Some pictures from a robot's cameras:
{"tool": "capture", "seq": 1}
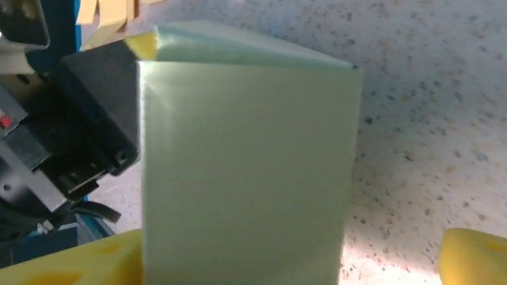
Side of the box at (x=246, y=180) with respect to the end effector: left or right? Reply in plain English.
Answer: Left, that's it.
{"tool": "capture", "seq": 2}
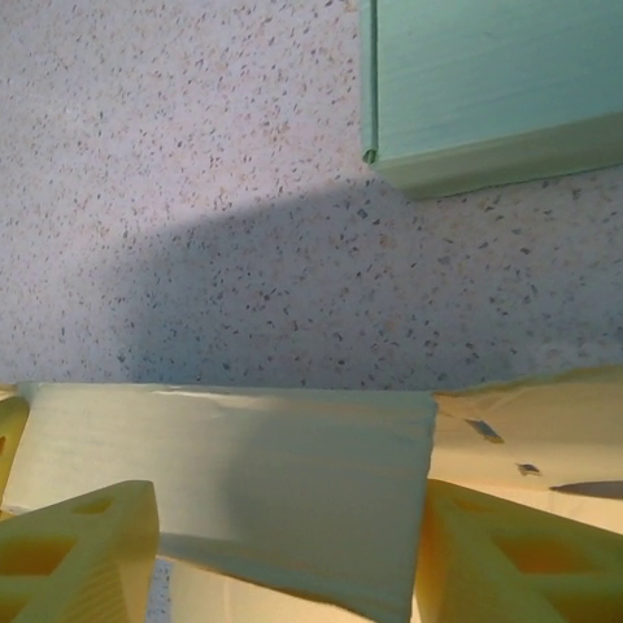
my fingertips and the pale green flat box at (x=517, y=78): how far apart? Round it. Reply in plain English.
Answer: Something like 13 cm.
